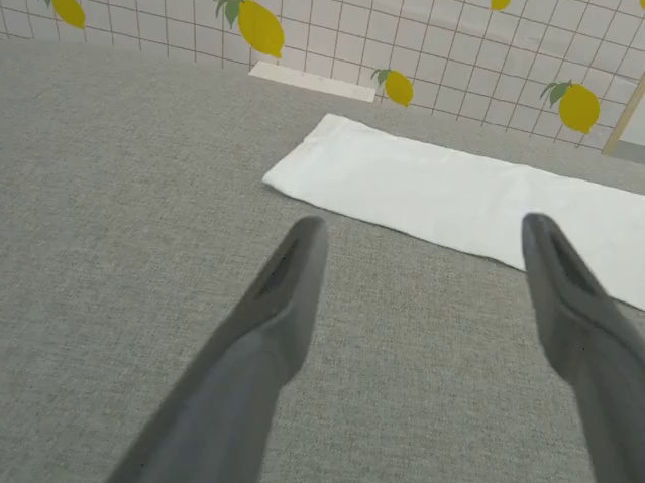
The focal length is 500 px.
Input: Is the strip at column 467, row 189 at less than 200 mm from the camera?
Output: no
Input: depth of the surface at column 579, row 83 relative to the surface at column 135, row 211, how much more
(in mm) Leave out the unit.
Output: 530
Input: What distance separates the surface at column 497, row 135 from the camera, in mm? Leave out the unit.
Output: 365
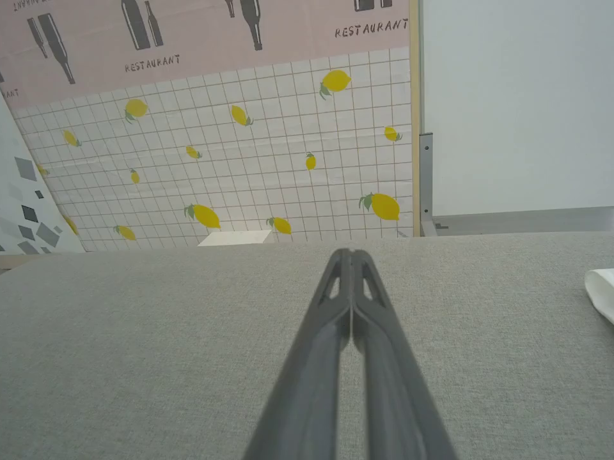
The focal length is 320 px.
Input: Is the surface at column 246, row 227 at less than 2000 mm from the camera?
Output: yes
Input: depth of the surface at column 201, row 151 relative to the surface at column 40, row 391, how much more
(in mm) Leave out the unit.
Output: 666
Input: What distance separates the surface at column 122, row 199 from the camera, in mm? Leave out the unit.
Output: 1103
